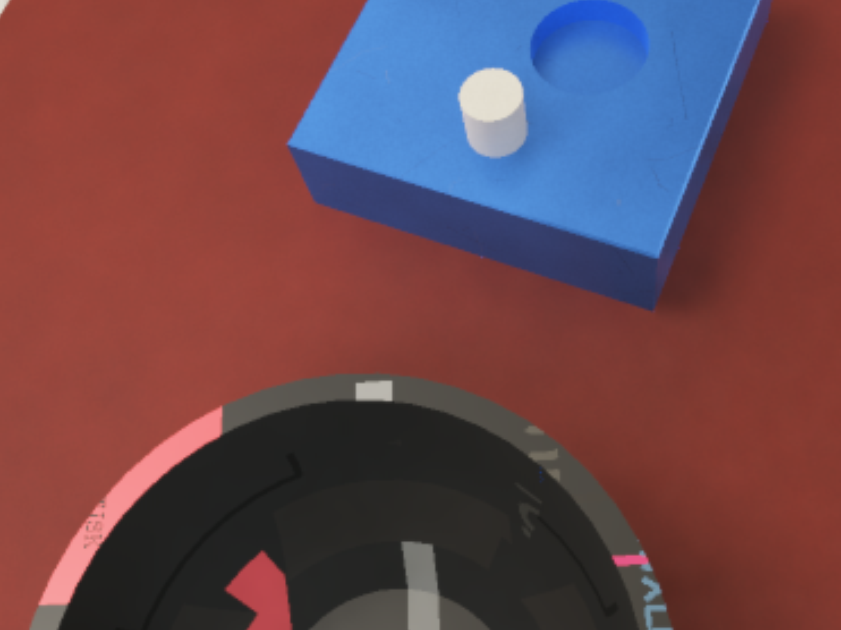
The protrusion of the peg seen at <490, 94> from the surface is 1.2 cm.
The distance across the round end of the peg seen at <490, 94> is 1.2 cm.
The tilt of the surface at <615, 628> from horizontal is 76°.
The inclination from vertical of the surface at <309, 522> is 34°.
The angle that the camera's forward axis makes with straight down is 27°.
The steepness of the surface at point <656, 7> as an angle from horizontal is 0°.
